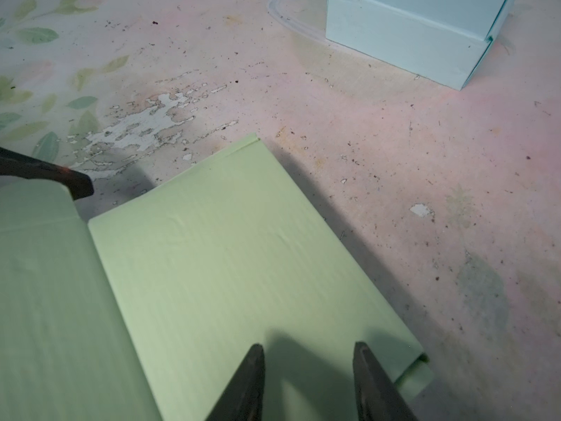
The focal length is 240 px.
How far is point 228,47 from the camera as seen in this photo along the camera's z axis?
273 mm

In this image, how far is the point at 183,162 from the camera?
0.21 meters

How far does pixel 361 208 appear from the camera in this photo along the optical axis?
0.18 meters

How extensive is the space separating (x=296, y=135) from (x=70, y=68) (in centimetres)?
25.5

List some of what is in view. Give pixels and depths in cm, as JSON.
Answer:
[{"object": "blue box", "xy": [412, 39], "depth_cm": 21.1}]

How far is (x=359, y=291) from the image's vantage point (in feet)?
0.36

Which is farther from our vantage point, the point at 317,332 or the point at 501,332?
the point at 501,332

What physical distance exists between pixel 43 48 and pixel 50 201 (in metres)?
0.28

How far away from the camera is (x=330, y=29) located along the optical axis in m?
0.25

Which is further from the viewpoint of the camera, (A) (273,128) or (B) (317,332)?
(A) (273,128)

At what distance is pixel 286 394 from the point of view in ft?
0.31

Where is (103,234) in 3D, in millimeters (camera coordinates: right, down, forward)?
(-88, 12, 130)

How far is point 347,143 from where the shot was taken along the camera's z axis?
20.2 cm

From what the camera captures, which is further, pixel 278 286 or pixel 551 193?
pixel 551 193

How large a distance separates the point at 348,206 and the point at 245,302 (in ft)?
0.34

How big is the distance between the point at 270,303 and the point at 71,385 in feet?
0.25

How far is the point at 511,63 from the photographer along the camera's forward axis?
22.1 centimetres

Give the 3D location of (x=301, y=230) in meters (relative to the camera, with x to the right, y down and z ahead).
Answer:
(0.012, 0.010, 0.127)
